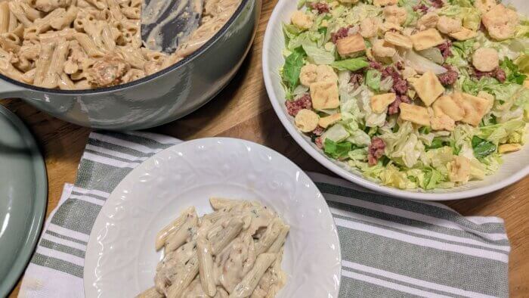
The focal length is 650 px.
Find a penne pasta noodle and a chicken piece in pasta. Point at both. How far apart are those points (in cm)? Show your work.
Penne pasta noodle: pixel (205, 263), depth ≈ 52.0 cm
Chicken piece in pasta: pixel (107, 71), depth ≈ 53.4 cm
Difference in the image plane ≈ 17.5 cm
Depth difference = 53.4 - 52.0 = 1.4 cm
Distance = sqrt(difference in the image plane^2 + depth difference^2) = sqrt(17.5^2 + 1.4^2) = 17.6 cm
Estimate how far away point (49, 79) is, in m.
0.551
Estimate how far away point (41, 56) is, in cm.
55.5
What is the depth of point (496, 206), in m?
0.570
